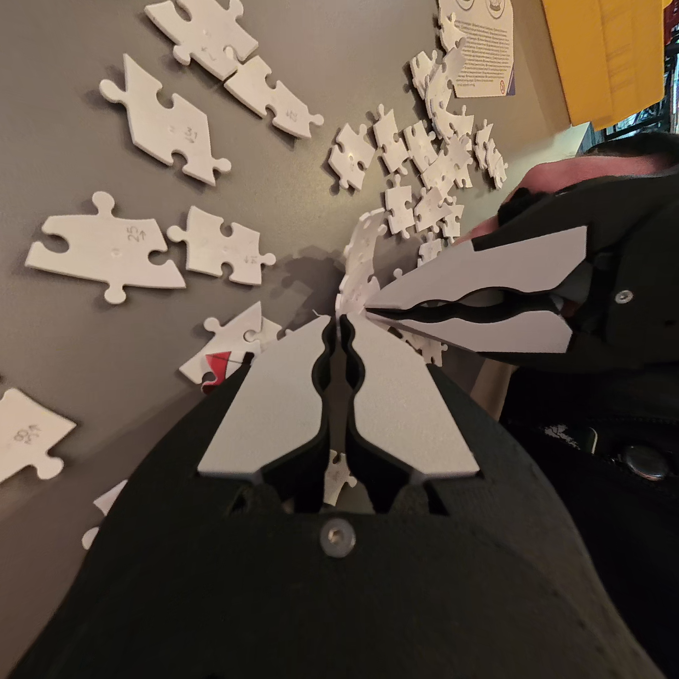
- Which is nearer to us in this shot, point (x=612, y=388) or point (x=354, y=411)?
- Point (x=354, y=411)
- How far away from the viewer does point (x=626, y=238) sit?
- Around 4.3 inches
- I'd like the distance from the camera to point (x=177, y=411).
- Around 4.4 inches
